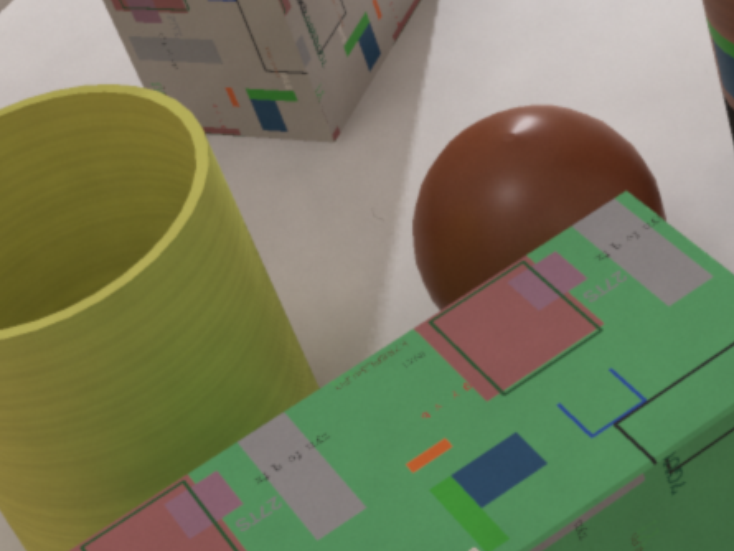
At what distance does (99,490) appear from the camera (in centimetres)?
46.2

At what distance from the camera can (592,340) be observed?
1.302 feet

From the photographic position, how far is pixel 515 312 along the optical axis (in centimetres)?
40.9

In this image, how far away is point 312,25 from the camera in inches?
24.00

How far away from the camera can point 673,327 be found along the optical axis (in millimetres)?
393

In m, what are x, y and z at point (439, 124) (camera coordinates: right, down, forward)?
(0.023, -0.047, 0.621)

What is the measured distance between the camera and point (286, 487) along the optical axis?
1.287 feet

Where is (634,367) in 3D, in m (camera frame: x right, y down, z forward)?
(0.053, 0.018, 0.388)

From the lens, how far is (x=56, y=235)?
51.6 cm

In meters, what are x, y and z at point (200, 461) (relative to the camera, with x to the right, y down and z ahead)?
(-0.039, 0.044, 0.465)

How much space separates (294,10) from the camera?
0.599 m

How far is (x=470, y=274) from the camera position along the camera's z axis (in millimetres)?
496
